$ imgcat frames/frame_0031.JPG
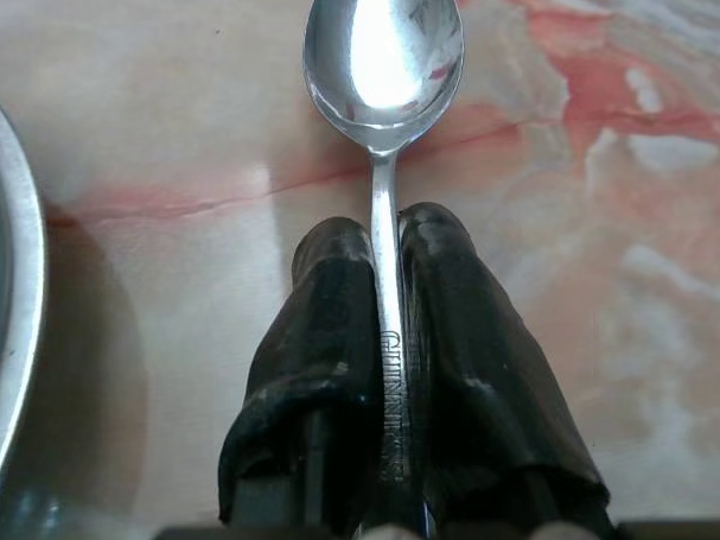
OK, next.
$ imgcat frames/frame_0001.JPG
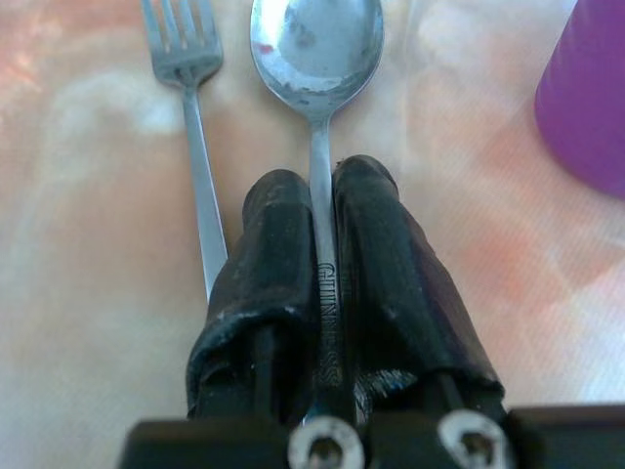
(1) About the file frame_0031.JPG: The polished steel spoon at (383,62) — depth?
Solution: Along the camera's viewing axis, the polished steel spoon at (383,62) is 4.7 inches out.
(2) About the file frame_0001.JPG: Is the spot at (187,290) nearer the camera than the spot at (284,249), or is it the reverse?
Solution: Between the spot at (187,290) and the spot at (284,249), the one more in the foreground is the spot at (284,249).
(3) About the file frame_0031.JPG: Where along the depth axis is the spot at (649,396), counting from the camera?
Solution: The estimated depth of the spot at (649,396) from the camera is 4.3 inches.
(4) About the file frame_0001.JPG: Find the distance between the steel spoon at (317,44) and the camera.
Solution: The camera is separated from the steel spoon at (317,44) by 4.7 inches.
